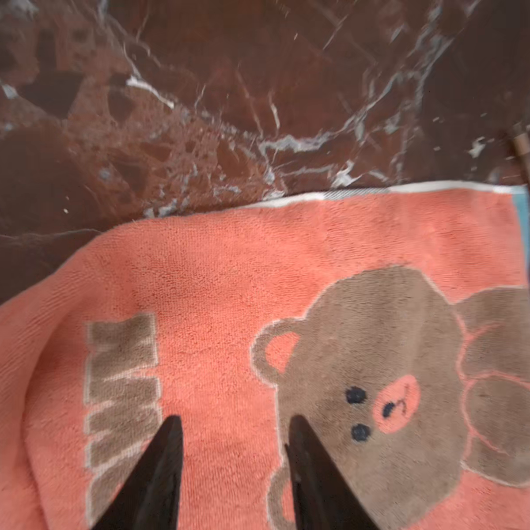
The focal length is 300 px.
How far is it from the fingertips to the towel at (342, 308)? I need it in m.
0.119 m.
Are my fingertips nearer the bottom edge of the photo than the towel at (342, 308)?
Yes.
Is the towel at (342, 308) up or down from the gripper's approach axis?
Down.
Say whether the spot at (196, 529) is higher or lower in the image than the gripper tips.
Lower.
